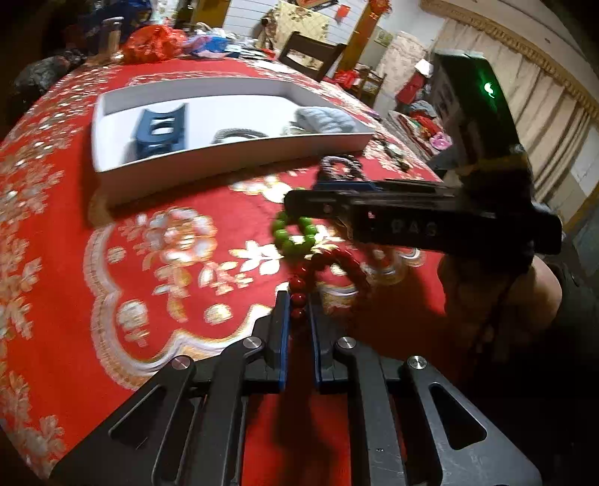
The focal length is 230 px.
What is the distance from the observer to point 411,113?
2512 millimetres

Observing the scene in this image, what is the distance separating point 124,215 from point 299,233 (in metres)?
0.13

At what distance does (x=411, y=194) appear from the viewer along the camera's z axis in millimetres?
106

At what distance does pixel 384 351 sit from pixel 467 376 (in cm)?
10.1

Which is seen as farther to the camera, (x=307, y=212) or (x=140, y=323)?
(x=307, y=212)

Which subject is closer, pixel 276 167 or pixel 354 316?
pixel 354 316

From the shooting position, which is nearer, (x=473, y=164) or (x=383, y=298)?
(x=473, y=164)

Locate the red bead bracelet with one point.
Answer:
(300, 295)

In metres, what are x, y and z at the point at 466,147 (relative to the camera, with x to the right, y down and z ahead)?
(0.084, -0.049, 0.084)

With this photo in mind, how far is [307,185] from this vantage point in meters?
0.21

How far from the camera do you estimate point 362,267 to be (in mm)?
170

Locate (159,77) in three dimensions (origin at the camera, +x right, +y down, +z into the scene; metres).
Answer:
(-0.286, -0.352, 0.321)

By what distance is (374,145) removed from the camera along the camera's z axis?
0.36 m

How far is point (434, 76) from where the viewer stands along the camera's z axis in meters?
0.10

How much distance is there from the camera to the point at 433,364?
13.4 cm

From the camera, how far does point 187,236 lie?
0.452 ft

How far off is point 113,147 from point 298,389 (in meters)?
0.26

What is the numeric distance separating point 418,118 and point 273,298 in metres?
3.19
